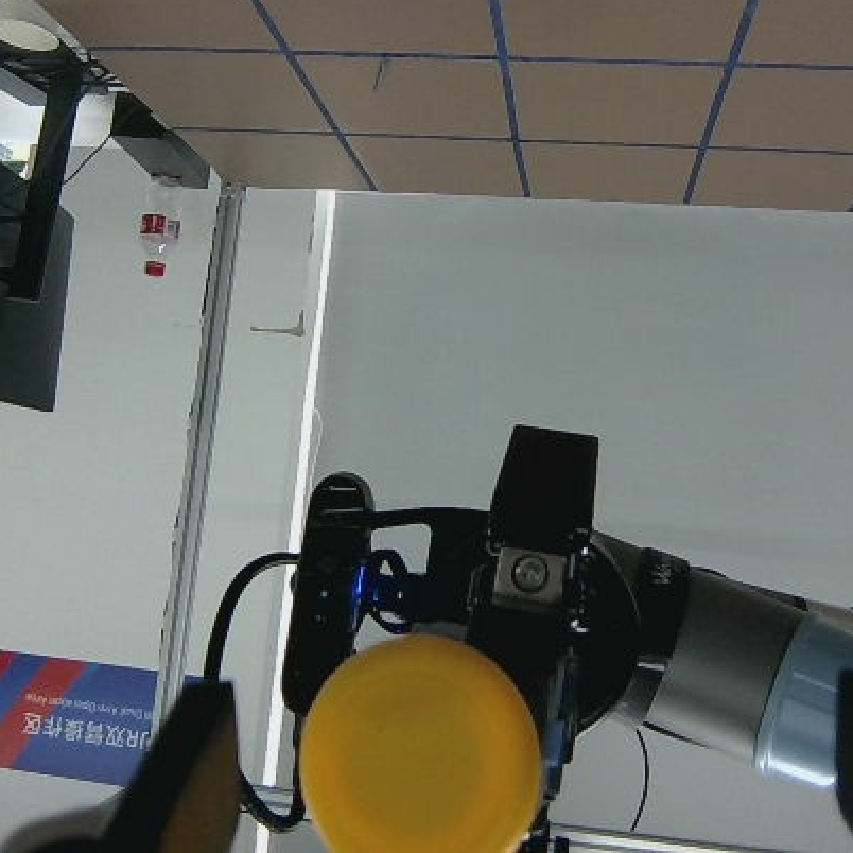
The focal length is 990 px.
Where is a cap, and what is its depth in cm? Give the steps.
Position in the image: (421, 745)
Opposite edges: (302, 742), (540, 742)
Span in the image = 540 - 302 = 238 px
Real span ~ 4.1 cm
Depth = focal length * real span / span in the image = 990 * 4.1 / 238 = 17.1 cm
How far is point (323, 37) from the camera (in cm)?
104.4
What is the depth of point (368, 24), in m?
1.008
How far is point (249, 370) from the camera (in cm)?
271.0
